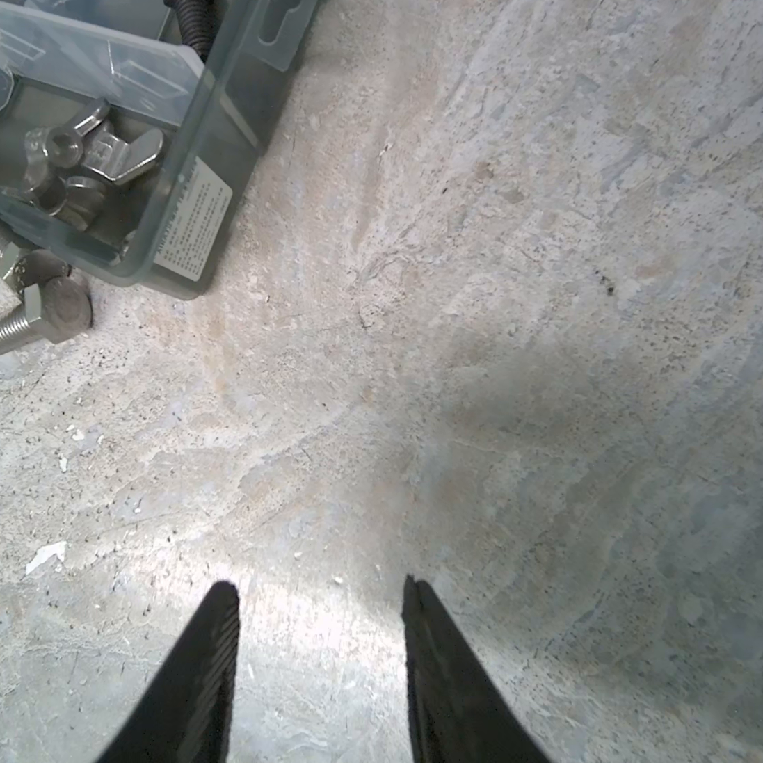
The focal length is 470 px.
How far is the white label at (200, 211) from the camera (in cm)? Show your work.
True size ≈ 3.4 cm
Edges: (176, 272), (215, 174)
Apparent size = sqrt((215 - 176)^2 + (272 - 174)^2) = 105 px
Depth = focal length * true size / apparent size = 470 * 3.4 / 105 = 15.2 cm
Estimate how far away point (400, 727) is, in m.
0.146
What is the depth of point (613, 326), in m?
0.145
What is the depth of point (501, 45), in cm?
16.8
